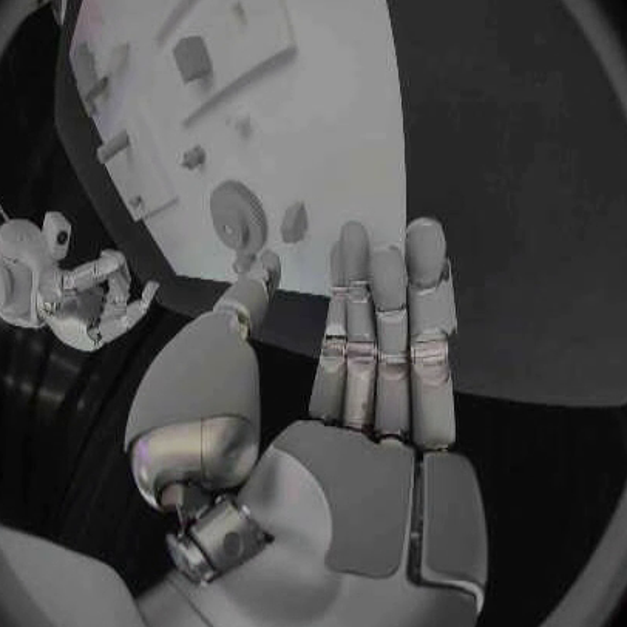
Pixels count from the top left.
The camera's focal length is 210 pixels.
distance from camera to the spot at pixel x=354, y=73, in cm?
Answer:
It's 8.1 centimetres away.
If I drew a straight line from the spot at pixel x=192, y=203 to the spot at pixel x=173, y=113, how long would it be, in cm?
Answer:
I'd say 8.3 centimetres.
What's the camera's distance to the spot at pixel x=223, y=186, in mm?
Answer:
It's roughly 154 millimetres from the lens.
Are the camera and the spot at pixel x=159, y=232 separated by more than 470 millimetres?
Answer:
No.
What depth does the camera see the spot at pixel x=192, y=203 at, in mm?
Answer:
Looks like 192 millimetres.
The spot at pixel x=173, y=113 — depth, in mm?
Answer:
Roughly 121 millimetres from the viewpoint.
